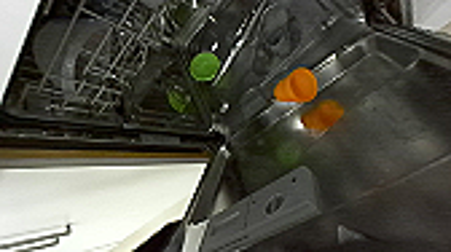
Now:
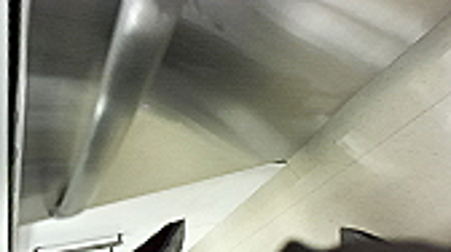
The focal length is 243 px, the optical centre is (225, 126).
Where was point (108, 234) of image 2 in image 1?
[56, 224]
